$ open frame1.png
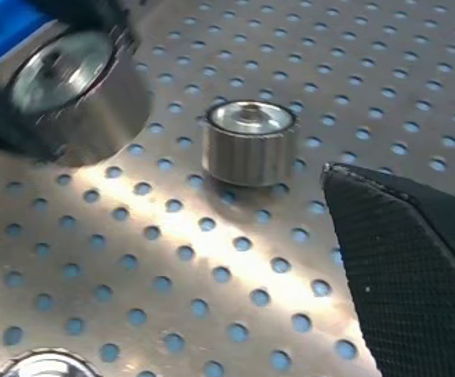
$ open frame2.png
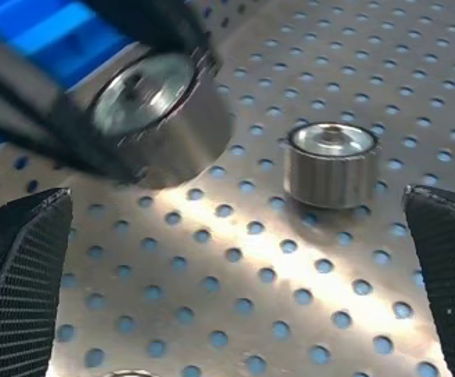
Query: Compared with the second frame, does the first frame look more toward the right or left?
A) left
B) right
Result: B) right
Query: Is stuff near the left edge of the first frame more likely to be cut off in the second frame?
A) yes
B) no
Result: B) no
